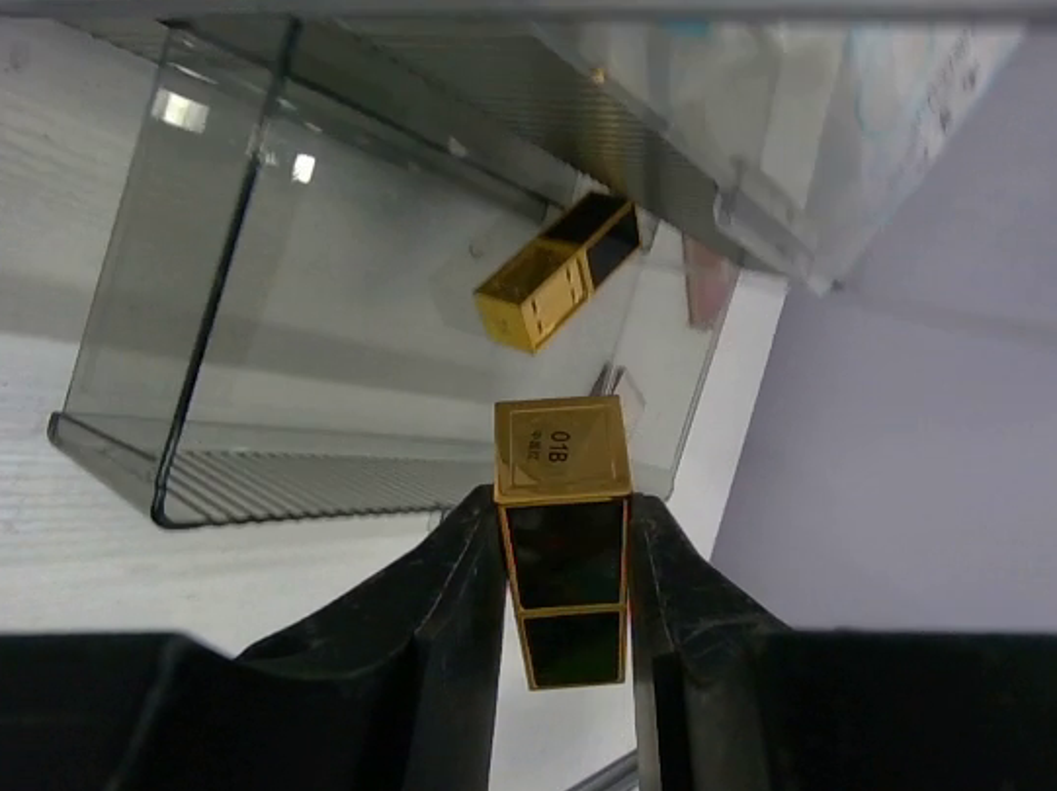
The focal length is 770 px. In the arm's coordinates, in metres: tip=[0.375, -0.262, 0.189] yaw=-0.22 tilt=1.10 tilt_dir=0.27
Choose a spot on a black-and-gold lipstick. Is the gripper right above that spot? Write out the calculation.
Black-and-gold lipstick: at (561, 456)
Going straight down, the gripper lands at: (114, 358)
Error right in the picture ~ -0.010 m (measured parallel to the ground, though from here the point appears right of the landing spot)
Error up in the picture ~ 0.016 m (measured parallel to the ground, though from here the point appears below the landing spot)
Picture right, in the arm's axes = (cos(yaw), sin(yaw)) = (cos(-0.22), sin(-0.22)) = (0.976, -0.218)
Picture up, in the arm's axes = (-sin(yaw), cos(yaw)) = (0.218, 0.976)
Move = error right * picture right + error up * picture up = -0.010 * (0.976, -0.218) + 0.016 * (0.218, 0.976) = (-0.006, 0.018) m
New position = tip + move = (0.375, -0.262) + (-0.006, 0.018) = (0.369, -0.244) m
Distance to move = sqrt((-0.006)**2 + 0.018**2) = 0.019 m
Lined up (within 0.02 m)? 0.019 < 0.02, so yes
